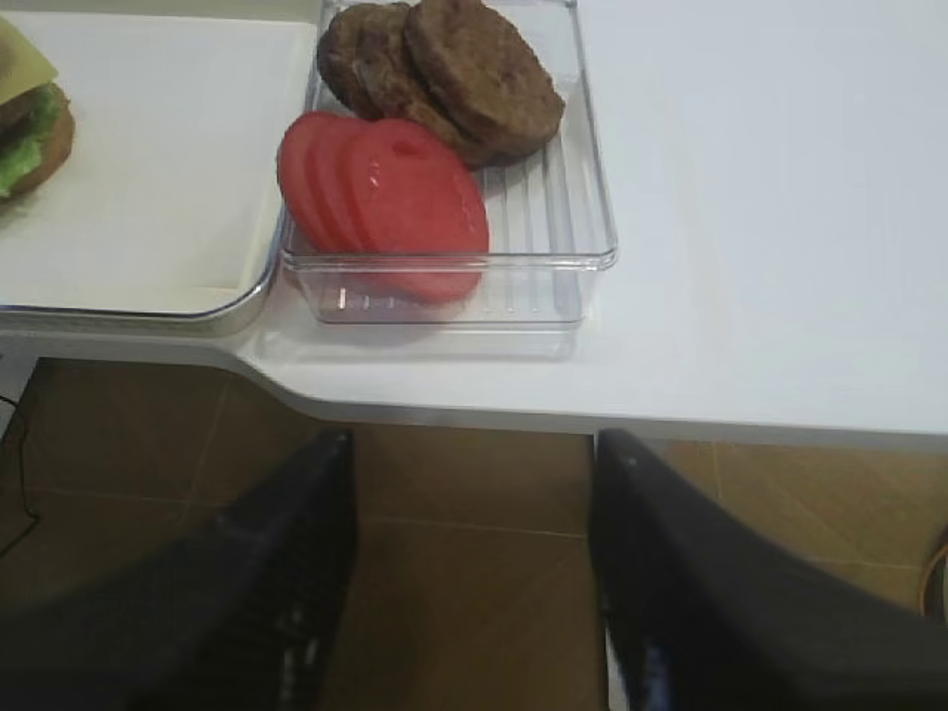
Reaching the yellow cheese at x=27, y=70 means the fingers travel 20.5cm to the left, 5.7cm up and 25.1cm forward.
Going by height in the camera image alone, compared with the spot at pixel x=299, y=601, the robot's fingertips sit higher.
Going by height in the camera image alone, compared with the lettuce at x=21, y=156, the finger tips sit lower.
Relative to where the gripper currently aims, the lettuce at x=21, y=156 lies 21.1cm to the left and 2.0cm up.
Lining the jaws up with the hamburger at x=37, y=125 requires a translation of 21.0cm to the left and 3.2cm up.
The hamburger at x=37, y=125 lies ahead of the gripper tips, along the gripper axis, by 26.0cm.
